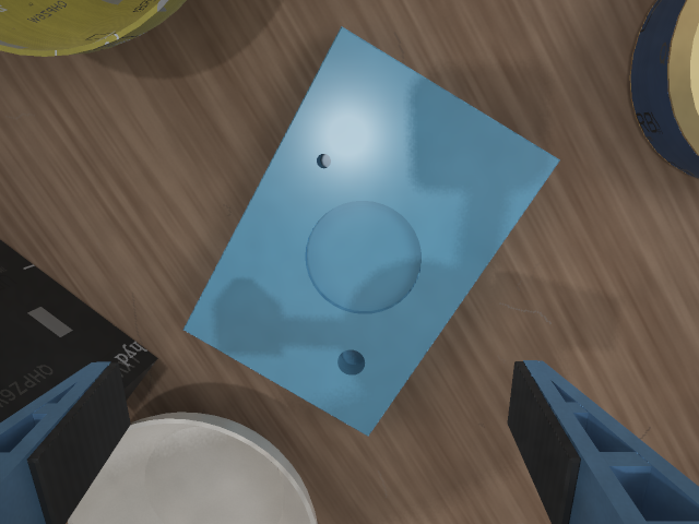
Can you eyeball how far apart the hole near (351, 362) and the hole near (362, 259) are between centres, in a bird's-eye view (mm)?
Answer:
Roughly 44mm.
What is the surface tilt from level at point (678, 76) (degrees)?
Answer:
Roughly 45°.
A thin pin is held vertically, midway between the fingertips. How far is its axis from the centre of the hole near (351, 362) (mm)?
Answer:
Roughly 29mm.
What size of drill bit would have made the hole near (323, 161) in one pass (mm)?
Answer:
Roughly 5mm.
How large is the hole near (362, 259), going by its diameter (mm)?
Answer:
Roughly 45mm.
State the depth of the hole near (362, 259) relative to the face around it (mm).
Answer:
Roughly 3mm.
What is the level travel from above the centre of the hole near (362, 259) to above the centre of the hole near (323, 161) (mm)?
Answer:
Roughly 40mm.
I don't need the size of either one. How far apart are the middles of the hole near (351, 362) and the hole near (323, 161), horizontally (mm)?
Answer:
Roughly 82mm.
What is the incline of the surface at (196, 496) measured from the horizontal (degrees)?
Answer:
Roughly 0°.
